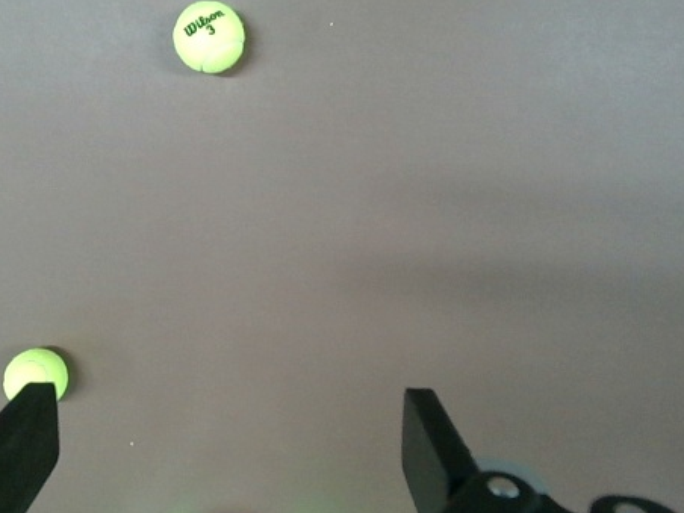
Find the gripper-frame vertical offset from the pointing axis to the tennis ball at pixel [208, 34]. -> up 18.1cm
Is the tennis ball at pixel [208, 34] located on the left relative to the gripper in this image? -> yes
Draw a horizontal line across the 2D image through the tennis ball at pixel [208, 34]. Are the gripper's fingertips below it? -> yes
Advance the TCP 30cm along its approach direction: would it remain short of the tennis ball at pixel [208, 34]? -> yes
